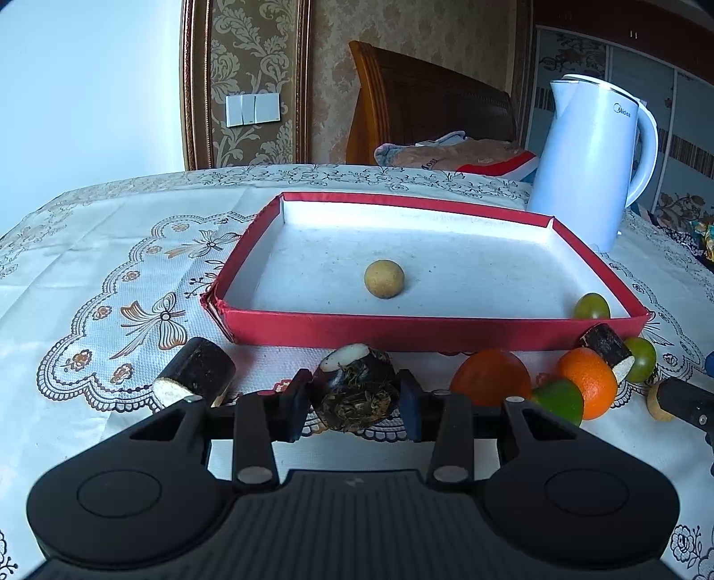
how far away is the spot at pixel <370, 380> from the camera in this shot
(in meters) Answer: 0.13 meters, roughly.
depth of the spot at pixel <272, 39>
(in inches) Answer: The depth is 29 inches.
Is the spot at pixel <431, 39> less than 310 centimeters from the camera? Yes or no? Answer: Yes.
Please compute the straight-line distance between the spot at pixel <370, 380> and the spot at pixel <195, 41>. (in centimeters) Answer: roughly 90 centimeters
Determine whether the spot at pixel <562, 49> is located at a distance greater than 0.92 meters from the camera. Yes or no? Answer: Yes.
